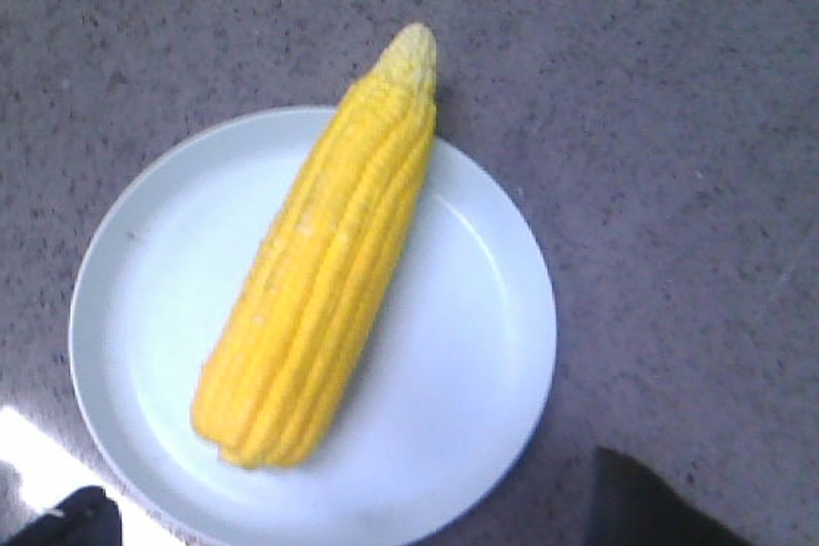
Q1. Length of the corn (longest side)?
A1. About 6.9 inches.

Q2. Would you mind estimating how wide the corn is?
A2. About 1.8 inches.

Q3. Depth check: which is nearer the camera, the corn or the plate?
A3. The corn.

